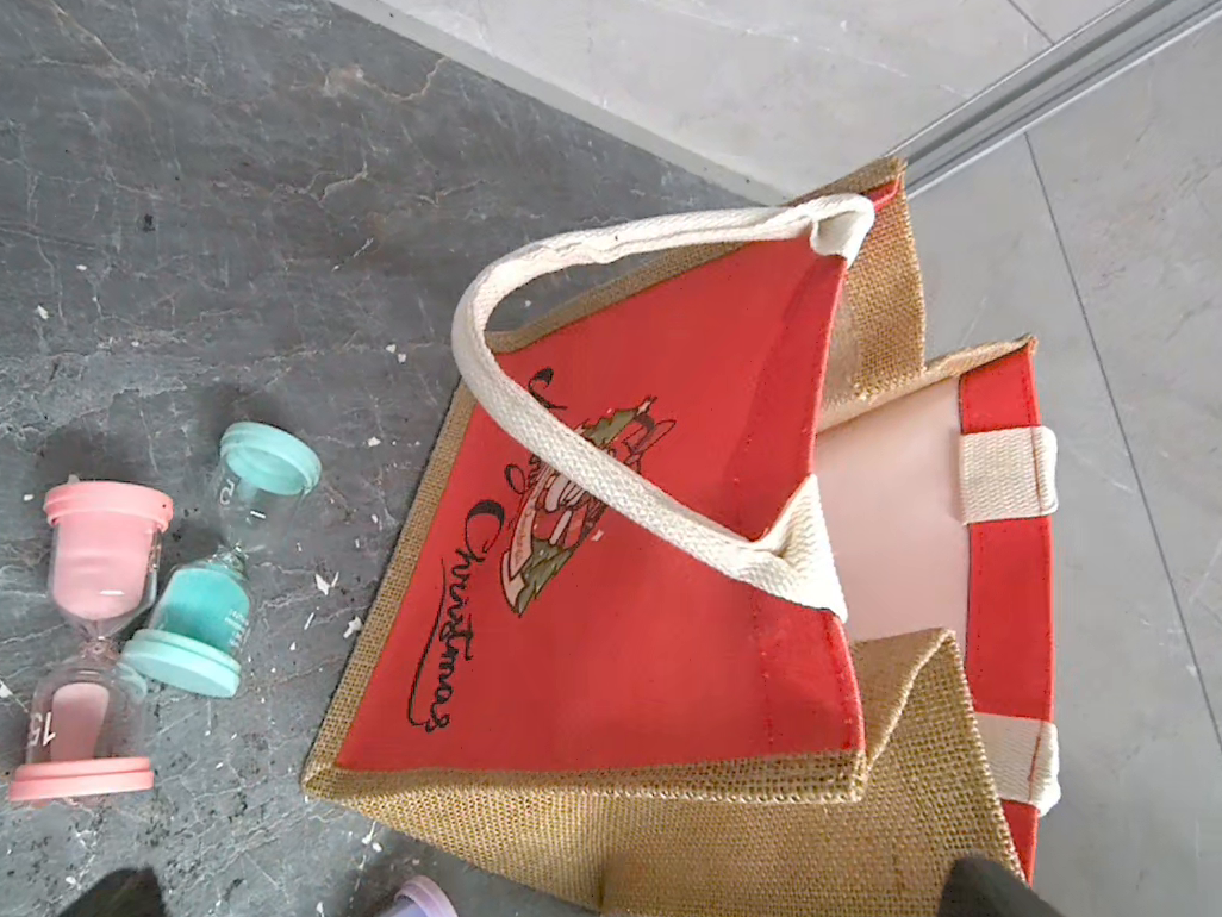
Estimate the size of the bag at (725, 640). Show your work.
Actual span ~ 33.2 cm
Opposite edges: (634, 914), (884, 164)
Span in the image = sqrt((884 - 634)**2 + (914 - 164)**2) = 791 px
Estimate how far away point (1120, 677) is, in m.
0.62
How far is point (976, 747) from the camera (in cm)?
25.2
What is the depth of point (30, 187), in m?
0.35
